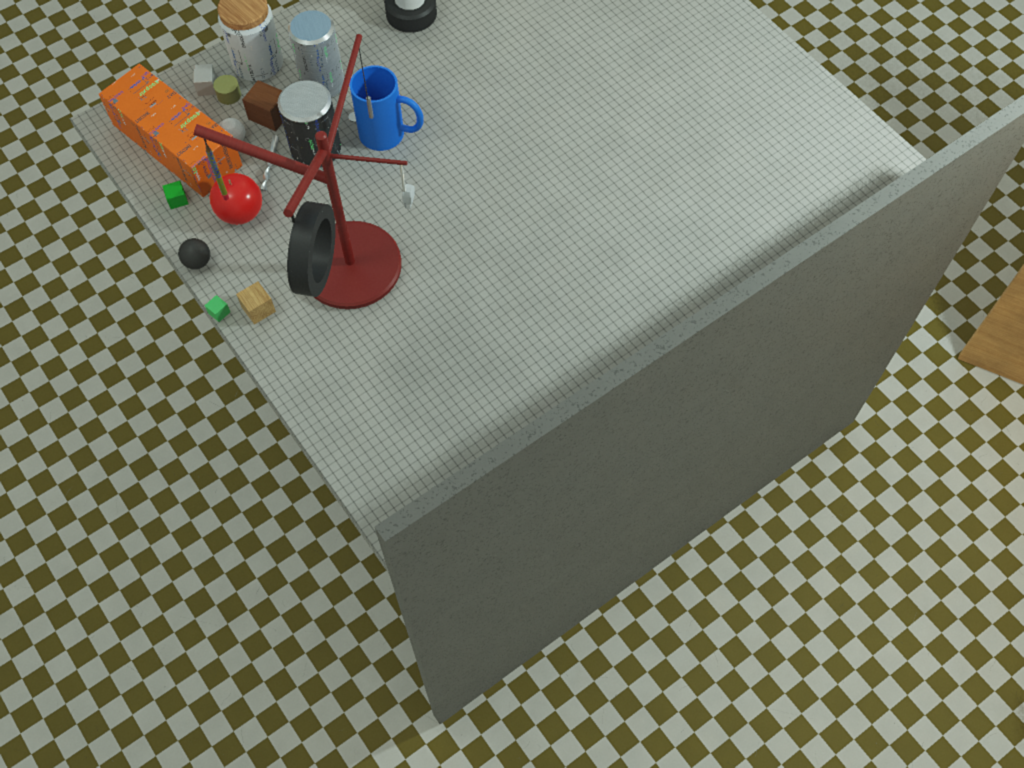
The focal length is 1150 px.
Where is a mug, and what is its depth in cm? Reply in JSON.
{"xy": [384, 110], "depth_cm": 161.5}
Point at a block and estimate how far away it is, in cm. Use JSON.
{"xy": [204, 79], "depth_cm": 171.2}
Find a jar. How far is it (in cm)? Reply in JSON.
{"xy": [250, 38], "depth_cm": 166.6}
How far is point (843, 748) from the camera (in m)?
2.004
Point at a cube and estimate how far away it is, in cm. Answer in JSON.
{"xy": [217, 308], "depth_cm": 154.2}
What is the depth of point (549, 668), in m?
2.068
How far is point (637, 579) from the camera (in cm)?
213.9
